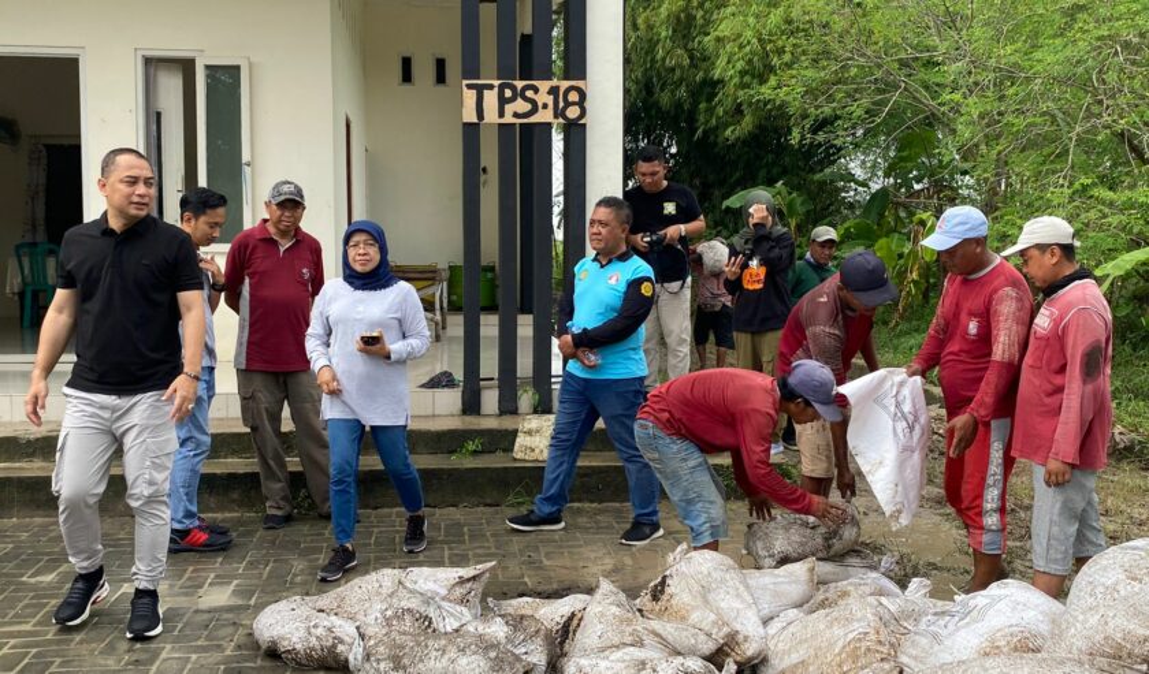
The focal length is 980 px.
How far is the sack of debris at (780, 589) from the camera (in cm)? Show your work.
Edges: (743, 575), (817, 562)
Actual size ≈ 32.0 cm
Size in the image = √((817 − 743)² + (575 − 562)²) = 75 px
Depth = focal length × actual size / size in the image = 980 × 32.0 / 75 = 418.1 cm
